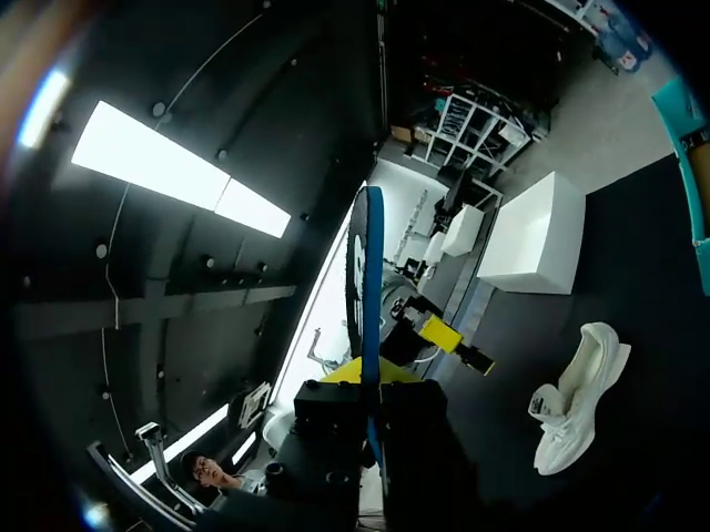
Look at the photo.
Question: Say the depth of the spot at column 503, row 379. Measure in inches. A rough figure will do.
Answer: It's 22 in away.

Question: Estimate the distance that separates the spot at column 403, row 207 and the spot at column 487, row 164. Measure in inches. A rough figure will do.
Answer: Around 84 in.

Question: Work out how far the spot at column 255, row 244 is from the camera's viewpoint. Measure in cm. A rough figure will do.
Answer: Looks like 350 cm.

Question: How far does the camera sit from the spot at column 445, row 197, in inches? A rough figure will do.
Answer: That's 174 in.

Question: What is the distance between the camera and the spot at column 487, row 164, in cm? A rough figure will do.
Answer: The camera is 412 cm from the spot at column 487, row 164.

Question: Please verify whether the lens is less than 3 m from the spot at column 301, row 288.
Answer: No.

